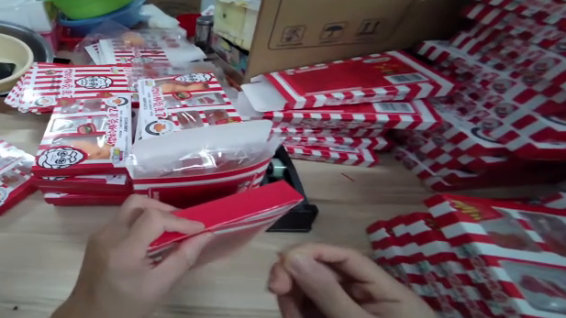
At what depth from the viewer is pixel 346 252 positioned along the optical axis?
0.229m

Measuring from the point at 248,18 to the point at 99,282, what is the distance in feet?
1.858

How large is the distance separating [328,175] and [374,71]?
0.718 ft

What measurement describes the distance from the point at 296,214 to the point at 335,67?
0.318 metres

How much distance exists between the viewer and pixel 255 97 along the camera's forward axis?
0.512m

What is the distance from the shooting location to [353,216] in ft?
1.673

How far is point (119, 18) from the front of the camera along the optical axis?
676mm

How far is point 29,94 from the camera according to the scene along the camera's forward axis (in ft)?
1.393

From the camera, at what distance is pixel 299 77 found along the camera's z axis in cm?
52.5

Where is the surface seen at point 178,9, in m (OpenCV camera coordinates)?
(-0.579, -1.317, 1.754)

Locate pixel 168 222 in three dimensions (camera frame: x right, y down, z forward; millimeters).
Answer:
(-66, 57, 185)

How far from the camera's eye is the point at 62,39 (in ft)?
2.222

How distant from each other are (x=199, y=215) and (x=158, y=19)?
2.917 feet

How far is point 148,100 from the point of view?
1.282ft

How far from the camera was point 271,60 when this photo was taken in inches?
20.73

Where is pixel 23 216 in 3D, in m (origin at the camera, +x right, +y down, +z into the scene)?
(-0.357, 0.130, 0.337)

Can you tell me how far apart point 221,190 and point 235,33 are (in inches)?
17.96

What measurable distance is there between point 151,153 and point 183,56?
24.32 inches
